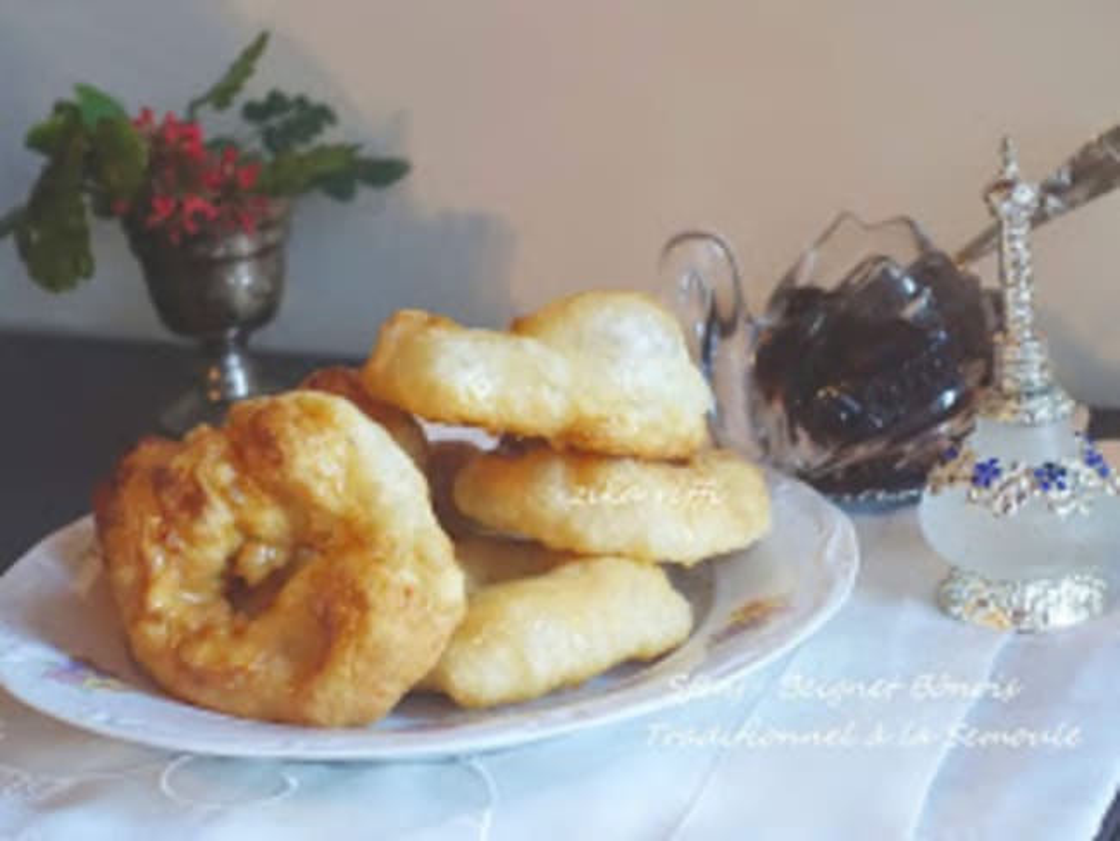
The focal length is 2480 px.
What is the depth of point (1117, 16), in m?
0.860
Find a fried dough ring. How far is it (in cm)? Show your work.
Position in the image: (267, 533)
Edge pixels: (99, 495), (450, 629)
Span in the image = √((450 − 99)² + (629 − 495)²) = 376 px
Real span ≈ 10.5 cm
Distance = focal length × real span ÷ span in the image = 2480 × 10.5 ÷ 376 = 69.3 cm
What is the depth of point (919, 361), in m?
0.812
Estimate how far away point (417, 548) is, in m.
0.681
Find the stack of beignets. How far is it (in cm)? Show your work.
Position in the image: (374, 552)
Edge pixels: (116, 604), (731, 454)
Span in the image = √((731 − 116)² + (604 − 454)²) = 633 px
Real span ≈ 18.2 cm
Distance = focal length × real span ÷ span in the image = 2480 × 18.2 ÷ 633 = 71.3 cm
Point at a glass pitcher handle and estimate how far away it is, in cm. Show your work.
Position in the image: (712, 321)
Edge pixels: (690, 231), (740, 443)
Span in the image = √((740 − 690)² + (443 − 231)²) = 218 px
Real span ≈ 7.6 cm
Distance = focal length × real span ÷ span in the image = 2480 × 7.6 ÷ 218 = 86.5 cm
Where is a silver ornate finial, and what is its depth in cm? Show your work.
Position in the image: (1019, 321)
Edge pixels: (1008, 138), (1029, 421)
Span in the image = √((1029 − 1008)² + (421 − 138)²) = 284 px
Real span ≈ 8.4 cm
Distance = focal length × real span ÷ span in the image = 2480 × 8.4 ÷ 284 = 73.4 cm
